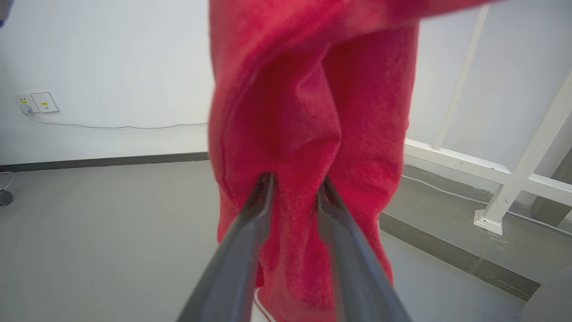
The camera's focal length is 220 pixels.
Tell me which of the point at x=463, y=270 and the point at x=108, y=121 sits nearer to the lens.
Answer: The point at x=463, y=270
Between the point at x=165, y=34 and the point at x=196, y=135, which is nearer the lens?
Answer: The point at x=165, y=34
What's nearer the camera in this picture, the point at x=448, y=232 or the point at x=118, y=228?
Answer: The point at x=448, y=232
Could you estimate how far the point at x=514, y=214 is from the camera?
Answer: 66.8 cm
Say how far the point at x=165, y=34 is from the point at x=514, y=214.
Answer: 138.0 cm
Distance from the point at x=463, y=270 to the point at x=108, y=121?
Answer: 144.1 cm
